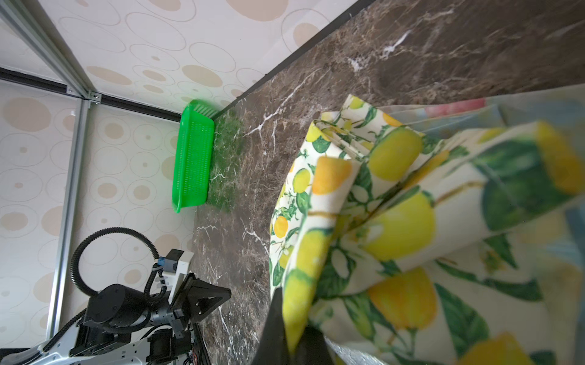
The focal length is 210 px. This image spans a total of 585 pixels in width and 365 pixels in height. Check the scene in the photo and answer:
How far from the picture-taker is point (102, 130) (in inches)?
31.26

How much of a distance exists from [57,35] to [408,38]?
70.1 centimetres

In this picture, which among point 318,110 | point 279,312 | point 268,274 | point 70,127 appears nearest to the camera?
point 279,312

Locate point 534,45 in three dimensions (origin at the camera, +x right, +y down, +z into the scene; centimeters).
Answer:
(15.4, -8.1, 13.0)

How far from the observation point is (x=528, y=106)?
0.127 metres

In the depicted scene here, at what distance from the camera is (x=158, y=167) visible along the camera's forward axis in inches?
35.64

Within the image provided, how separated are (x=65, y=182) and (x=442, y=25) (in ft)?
3.621

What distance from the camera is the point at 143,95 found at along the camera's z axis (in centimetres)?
75.5

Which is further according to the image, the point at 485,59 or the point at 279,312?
the point at 485,59

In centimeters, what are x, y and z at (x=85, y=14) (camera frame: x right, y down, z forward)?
(-38.5, -29.1, 37.9)

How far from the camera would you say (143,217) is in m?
0.877

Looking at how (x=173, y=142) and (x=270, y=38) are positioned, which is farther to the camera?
(x=173, y=142)

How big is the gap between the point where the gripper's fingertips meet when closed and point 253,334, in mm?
376

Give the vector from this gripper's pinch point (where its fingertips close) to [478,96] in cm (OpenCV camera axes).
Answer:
(13.7, -10.9, 5.6)

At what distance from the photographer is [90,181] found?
0.779m

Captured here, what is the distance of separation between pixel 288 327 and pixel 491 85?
0.640ft

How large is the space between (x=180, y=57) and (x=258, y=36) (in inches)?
9.12

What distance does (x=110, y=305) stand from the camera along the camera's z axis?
34.9 cm

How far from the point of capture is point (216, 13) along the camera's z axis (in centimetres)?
34.8

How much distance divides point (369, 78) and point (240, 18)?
0.860 feet

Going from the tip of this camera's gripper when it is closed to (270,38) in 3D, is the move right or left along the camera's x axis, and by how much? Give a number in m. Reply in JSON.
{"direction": "left", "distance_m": 0.041}

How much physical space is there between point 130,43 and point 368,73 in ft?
1.745

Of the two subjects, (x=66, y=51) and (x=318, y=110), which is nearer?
(x=318, y=110)

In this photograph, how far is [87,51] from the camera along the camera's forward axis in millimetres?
502

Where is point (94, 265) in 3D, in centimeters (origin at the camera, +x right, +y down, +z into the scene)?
(-76.3, 30.5, 78.6)

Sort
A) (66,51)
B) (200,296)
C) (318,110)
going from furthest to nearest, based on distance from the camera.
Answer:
(66,51) > (200,296) > (318,110)

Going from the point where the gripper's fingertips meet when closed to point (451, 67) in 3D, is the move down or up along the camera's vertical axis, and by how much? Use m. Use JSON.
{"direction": "up", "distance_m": 0.137}
